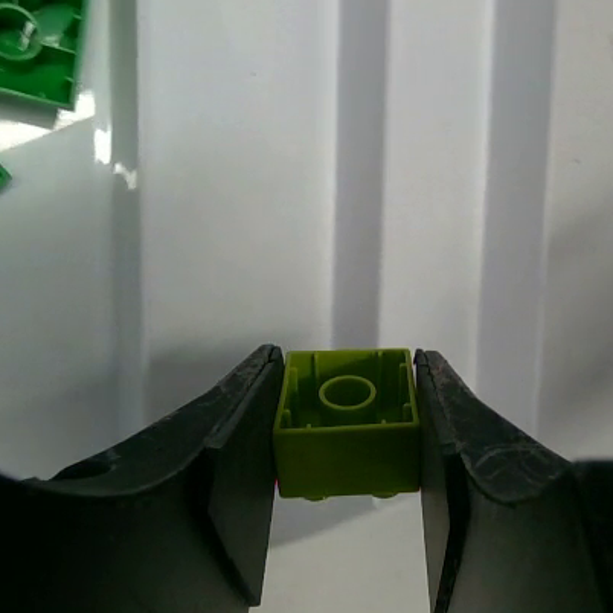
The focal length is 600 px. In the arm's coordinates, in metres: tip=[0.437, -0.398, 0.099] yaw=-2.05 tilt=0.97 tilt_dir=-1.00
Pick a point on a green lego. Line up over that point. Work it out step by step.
Green lego: pixel (345, 433)
Spot straight below the gripper: (351, 362)
Error right in the image ≈ -0.013 m
Error up in the image ≈ -0.011 m
Image right, in the arm's axes = (cos(yaw), sin(yaw)) = (cos(-2.05), sin(-2.05)) = (-0.461, -0.887)
Image up, in the arm's axes = (-sin(yaw), cos(yaw)) = (0.887, -0.461)
Move = error right · image right + error up · image up = -0.013 · (-0.461, -0.887) + (-0.011) · (0.887, -0.461) = (-0.004, 0.017) m
Target = tip + move = (0.437, -0.398) + (-0.004, 0.017) = (0.433, -0.381) m
Distance to move = √((-0.004)² + 0.017²) = 0.017 m
Already lined up (within 0.02 m)? 0.017 < 0.02, so yes
